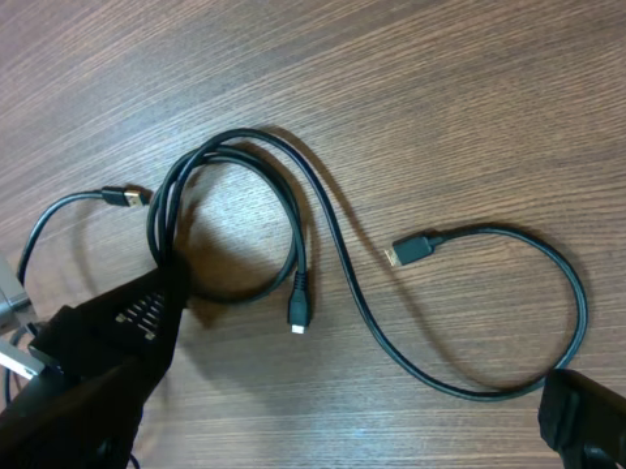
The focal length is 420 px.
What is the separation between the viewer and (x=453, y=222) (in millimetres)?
240

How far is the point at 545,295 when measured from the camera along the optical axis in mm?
226

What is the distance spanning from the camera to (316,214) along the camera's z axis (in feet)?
0.904

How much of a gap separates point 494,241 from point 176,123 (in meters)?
0.228

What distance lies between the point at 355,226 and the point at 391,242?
0.026 m

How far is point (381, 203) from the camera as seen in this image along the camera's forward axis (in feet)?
0.839

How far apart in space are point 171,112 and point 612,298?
0.302 metres

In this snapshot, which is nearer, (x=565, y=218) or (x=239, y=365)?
(x=565, y=218)

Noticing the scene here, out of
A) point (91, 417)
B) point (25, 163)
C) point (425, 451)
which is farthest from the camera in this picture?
point (25, 163)

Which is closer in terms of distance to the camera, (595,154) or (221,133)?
(595,154)

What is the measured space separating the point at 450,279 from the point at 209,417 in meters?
0.231

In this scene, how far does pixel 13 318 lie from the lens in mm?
257

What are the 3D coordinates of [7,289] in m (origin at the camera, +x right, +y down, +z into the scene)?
(-0.175, 0.032, 0.256)

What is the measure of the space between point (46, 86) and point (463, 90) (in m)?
0.323

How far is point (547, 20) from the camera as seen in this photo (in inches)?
7.92

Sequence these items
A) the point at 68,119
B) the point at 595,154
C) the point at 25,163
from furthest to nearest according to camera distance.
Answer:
the point at 25,163, the point at 68,119, the point at 595,154

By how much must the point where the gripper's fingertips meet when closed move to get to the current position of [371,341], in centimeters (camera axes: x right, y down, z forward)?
(3.1, 3.6, 18.2)

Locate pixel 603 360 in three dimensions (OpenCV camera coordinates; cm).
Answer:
(16.1, 7.0, 22.0)

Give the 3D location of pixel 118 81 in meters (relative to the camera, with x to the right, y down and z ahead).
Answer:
(-0.142, -0.113, 0.322)

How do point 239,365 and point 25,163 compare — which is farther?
point 25,163

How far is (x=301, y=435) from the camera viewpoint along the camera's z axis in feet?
1.037

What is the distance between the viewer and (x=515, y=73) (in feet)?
0.695

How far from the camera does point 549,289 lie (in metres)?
0.225

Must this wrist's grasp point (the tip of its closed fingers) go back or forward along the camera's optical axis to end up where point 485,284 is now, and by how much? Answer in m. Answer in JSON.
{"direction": "forward", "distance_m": 0.144}

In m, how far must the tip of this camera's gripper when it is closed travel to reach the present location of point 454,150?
0.176

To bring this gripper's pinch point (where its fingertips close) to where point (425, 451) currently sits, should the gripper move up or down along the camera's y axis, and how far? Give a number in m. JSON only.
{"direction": "down", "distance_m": 0.111}

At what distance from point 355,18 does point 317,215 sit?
119 millimetres
